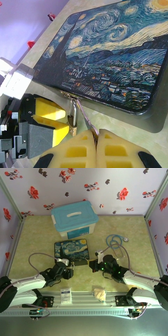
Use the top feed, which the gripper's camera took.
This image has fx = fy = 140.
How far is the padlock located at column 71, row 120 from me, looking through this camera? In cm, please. The distance from the camera to the padlock located at column 71, row 120 is 24.0 cm.
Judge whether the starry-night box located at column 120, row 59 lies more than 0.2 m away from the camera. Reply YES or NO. NO
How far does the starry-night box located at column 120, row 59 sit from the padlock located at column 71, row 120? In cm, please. The real-world distance between the padlock located at column 71, row 120 and the starry-night box located at column 120, row 59 is approximately 13.8 cm.
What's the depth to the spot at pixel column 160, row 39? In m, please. In this image, the depth of the spot at pixel column 160, row 39 is roughly 0.142 m.
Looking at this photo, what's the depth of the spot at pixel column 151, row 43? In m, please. Seen from the camera, the spot at pixel column 151, row 43 lies at a depth of 0.147 m.
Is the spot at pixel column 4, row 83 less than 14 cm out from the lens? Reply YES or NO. NO
